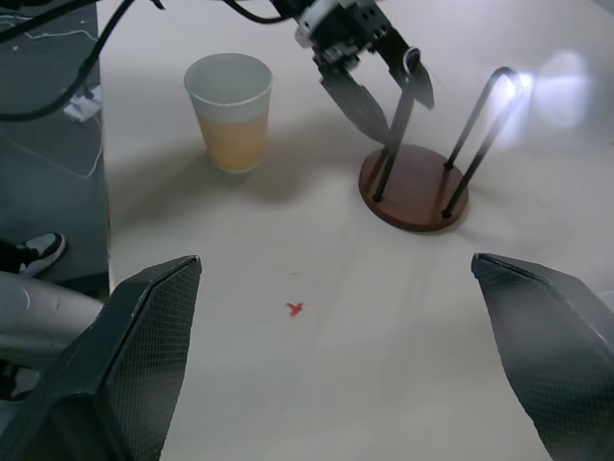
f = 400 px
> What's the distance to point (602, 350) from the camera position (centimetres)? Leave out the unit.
6.3
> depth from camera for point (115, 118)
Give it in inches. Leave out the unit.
16.5
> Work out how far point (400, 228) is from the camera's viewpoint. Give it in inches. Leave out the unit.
14.3
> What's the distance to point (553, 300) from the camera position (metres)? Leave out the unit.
0.073
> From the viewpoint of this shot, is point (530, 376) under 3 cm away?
No
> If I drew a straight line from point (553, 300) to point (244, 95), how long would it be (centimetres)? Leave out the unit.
33.2
